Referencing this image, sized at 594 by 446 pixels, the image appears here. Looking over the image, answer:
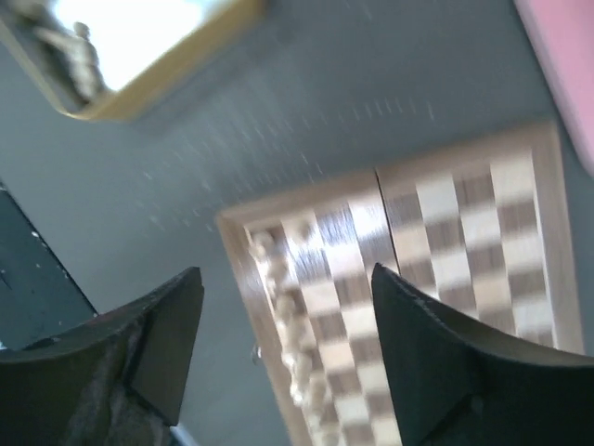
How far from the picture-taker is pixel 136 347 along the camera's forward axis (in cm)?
8.5

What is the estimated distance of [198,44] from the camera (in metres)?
0.282

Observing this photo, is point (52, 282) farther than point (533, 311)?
Yes

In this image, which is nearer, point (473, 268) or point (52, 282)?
point (473, 268)

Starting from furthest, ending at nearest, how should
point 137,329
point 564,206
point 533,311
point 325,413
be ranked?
1. point 325,413
2. point 533,311
3. point 564,206
4. point 137,329

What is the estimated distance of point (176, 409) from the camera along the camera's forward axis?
11.6 cm

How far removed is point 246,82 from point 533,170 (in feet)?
0.813

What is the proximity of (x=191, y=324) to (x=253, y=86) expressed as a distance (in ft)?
0.794

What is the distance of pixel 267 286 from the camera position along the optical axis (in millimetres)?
332

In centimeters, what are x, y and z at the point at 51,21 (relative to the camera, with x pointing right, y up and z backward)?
(-21.1, 17.6, -30.9)

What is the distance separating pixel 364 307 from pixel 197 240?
0.560 feet

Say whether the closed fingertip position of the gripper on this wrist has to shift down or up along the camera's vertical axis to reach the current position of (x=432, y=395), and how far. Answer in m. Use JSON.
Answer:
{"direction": "down", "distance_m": 0.020}

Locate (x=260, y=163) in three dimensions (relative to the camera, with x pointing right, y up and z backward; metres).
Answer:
(-0.033, 0.057, -0.331)

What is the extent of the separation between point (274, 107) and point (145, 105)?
0.389 ft

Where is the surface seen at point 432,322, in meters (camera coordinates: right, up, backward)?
(0.034, -0.024, -0.090)

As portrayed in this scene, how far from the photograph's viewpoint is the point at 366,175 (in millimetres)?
301

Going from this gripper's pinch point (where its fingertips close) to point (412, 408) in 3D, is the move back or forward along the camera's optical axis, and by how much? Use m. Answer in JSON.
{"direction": "back", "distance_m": 0.048}

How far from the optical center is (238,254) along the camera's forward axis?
32.8cm

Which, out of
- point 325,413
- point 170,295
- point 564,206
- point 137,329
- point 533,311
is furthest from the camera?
point 325,413

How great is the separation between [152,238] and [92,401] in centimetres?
31.1

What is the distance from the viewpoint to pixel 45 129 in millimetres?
343

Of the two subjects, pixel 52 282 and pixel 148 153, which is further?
pixel 52 282

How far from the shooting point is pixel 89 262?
14.63 inches

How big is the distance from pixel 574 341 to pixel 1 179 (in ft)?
1.840

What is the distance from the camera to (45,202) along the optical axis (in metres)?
0.360

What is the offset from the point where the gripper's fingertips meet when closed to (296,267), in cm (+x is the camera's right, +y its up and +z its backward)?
(0.3, -1.6, -17.6)

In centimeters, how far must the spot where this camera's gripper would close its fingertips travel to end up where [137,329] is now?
7.2
